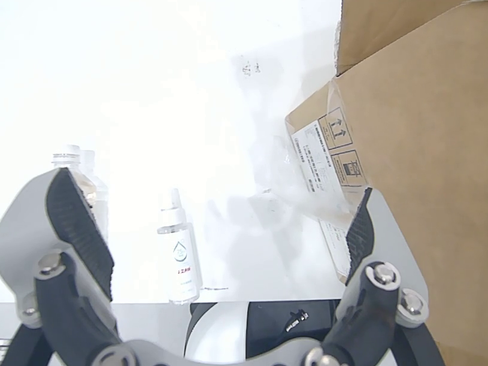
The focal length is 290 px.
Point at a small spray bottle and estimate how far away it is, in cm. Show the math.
Pixel: (179, 274)
Edge pixels: (164, 194), (185, 303)
Size in the image = √((185 - 164)² + (303 - 194)²) = 111 px
Actual size ≈ 13.3 cm
Depth = focal length × actual size / size in the image = 290 × 13.3 / 111 = 34.7 cm
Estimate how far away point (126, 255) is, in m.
0.374
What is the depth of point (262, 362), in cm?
5.9
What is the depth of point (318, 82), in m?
0.395
